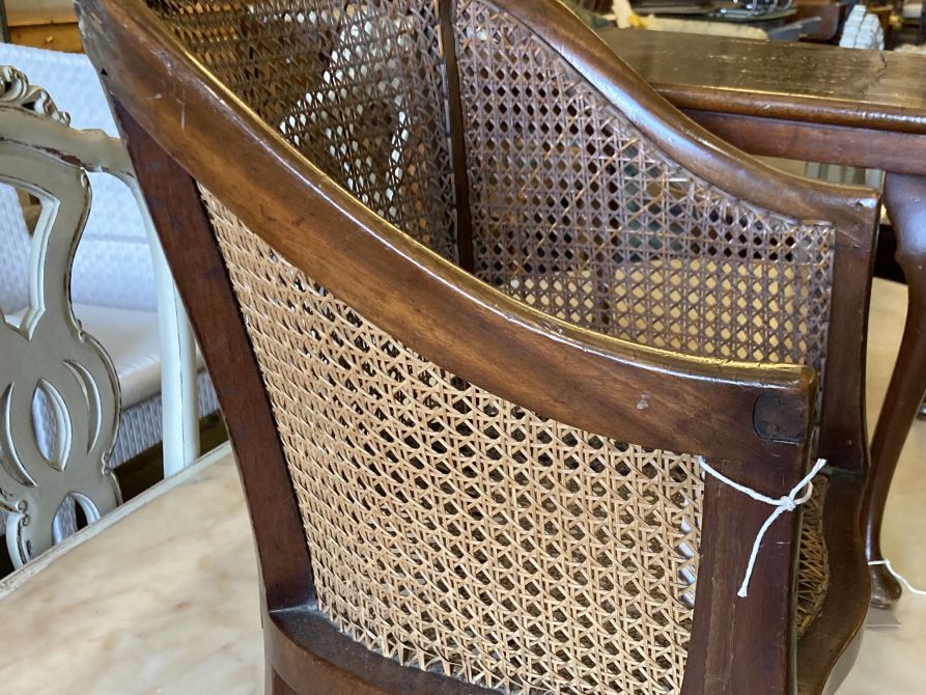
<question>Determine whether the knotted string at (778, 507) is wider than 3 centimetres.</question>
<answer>Yes</answer>
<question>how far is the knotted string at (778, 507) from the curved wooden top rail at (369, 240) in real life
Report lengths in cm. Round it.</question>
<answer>23 centimetres</answer>
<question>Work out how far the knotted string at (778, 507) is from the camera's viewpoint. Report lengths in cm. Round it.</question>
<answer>81 centimetres</answer>
